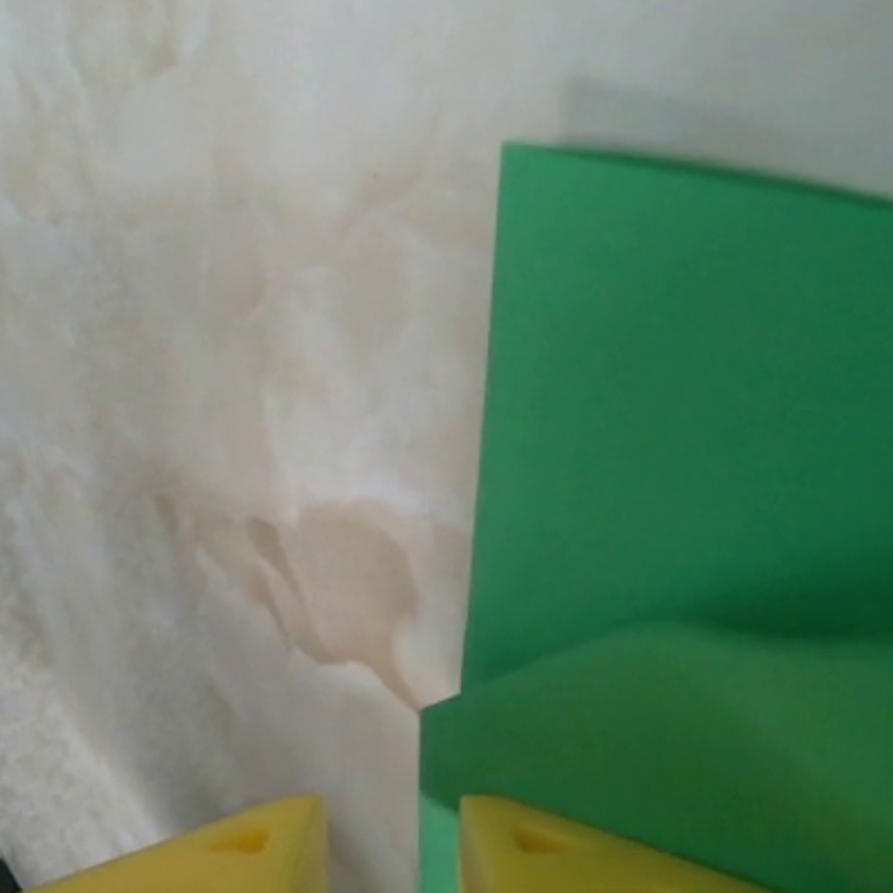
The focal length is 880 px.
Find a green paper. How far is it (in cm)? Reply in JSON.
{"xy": [784, 406], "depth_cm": 6.0}
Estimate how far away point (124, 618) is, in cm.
19.5
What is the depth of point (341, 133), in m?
0.094
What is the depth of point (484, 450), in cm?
8.6
